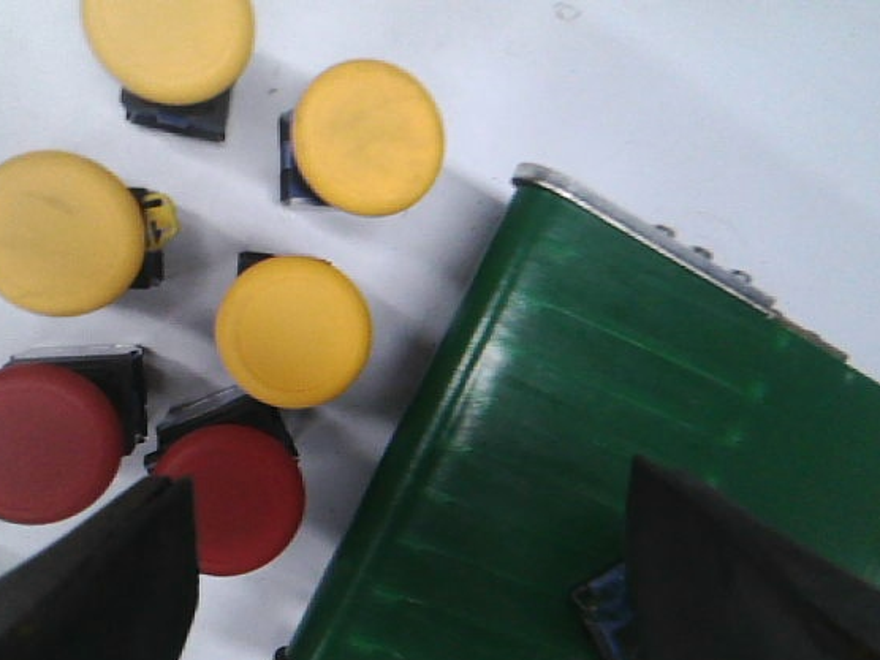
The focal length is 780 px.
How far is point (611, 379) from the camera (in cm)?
22.0
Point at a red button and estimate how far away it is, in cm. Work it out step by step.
Location: (35, 431)
Edge pixels: (34, 364), (34, 523)
Size in pixels = 523 - 364 = 159 px
Real size ≈ 3.7 cm
Distance from the camera = focal length * real size / size in pixels = 780 * 3.7 / 159 = 18.2 cm
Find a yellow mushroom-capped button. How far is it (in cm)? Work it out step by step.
Location: (292, 317)
Edge pixels: (216, 332), (371, 332)
Size in pixels = 371 - 216 = 155 px
Real size ≈ 3.8 cm
Distance from the camera = focal length * real size / size in pixels = 780 * 3.8 / 155 = 19.1 cm
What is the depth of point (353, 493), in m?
0.277
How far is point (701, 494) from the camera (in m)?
0.104
